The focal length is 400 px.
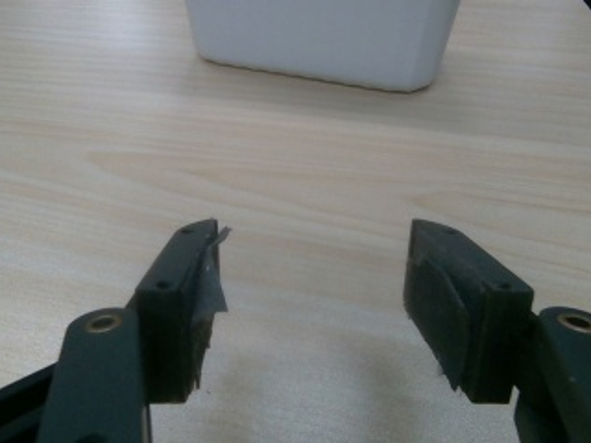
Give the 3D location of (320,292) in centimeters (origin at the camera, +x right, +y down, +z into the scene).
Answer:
(0.8, 2.4, 13.8)

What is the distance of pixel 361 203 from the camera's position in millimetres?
166

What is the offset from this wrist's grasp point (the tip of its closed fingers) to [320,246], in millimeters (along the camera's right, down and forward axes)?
(6, 3, 39)

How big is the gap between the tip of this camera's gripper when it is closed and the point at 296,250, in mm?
38

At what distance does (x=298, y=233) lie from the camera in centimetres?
15.6

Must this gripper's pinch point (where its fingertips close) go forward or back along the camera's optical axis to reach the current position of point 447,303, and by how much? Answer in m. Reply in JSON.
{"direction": "back", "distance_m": 0.034}

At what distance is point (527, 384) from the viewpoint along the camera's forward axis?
0.068 m

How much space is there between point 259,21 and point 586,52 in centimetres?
20.2

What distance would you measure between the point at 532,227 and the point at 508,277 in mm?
103

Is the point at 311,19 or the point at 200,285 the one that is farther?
the point at 311,19

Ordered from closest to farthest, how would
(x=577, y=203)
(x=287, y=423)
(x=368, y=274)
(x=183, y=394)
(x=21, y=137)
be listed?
(x=183, y=394)
(x=287, y=423)
(x=368, y=274)
(x=577, y=203)
(x=21, y=137)

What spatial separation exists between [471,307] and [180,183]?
0.133m

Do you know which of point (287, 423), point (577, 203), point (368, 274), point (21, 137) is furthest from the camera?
point (21, 137)

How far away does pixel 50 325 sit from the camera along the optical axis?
0.420 feet

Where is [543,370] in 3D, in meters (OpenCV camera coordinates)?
(0.038, 0.023, 0.063)

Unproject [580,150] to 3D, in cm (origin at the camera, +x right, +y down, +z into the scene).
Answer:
(13.1, -3.3, 19.0)

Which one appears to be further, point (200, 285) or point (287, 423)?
point (287, 423)

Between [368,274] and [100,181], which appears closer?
[368,274]

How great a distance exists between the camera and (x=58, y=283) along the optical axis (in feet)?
0.456

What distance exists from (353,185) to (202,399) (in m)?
0.103

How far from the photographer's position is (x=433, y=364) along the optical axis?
0.401 ft

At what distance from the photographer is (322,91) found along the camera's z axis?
222 millimetres

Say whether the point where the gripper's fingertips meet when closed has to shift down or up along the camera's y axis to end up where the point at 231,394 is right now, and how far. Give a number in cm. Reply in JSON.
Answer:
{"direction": "down", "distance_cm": 4.4}

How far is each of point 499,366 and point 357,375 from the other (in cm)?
5.5

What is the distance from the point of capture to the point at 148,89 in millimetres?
224

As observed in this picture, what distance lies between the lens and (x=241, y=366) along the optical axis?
0.397 feet

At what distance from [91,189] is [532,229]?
7.13 inches
